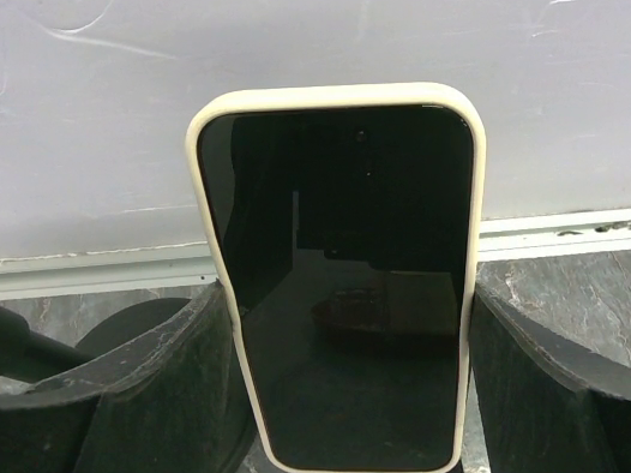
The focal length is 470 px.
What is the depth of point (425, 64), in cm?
21.6
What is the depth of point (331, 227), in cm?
12.8
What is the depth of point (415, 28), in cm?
19.9
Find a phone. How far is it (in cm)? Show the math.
Position in the image: (342, 256)
Opposite edges: (220, 280), (475, 280)
Apparent size = 475 − 220 = 255 px
Actual size ≈ 7.5 cm
Distance = focal length × actual size / apparent size = 470 × 7.5 / 255 = 13.8 cm
